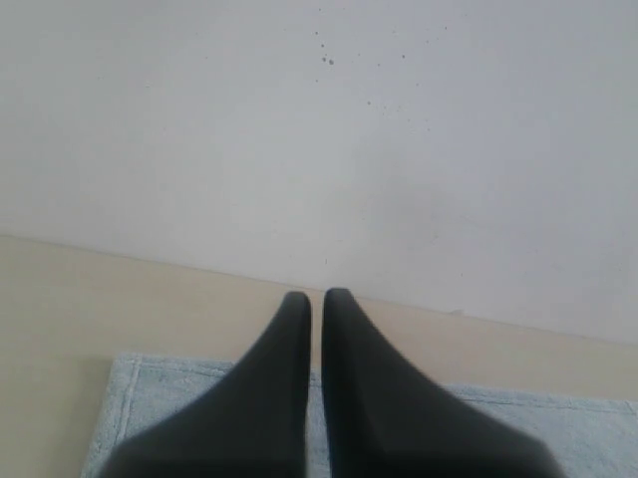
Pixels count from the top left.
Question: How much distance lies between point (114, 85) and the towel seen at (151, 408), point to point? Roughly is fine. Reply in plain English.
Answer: Roughly 39 centimeters.

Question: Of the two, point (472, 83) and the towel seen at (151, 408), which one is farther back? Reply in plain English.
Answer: Point (472, 83) is deeper.

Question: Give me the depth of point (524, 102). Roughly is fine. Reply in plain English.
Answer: 66 centimeters from the camera.

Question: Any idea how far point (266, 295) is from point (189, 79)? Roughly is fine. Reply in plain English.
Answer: Somewhere around 30 centimeters.

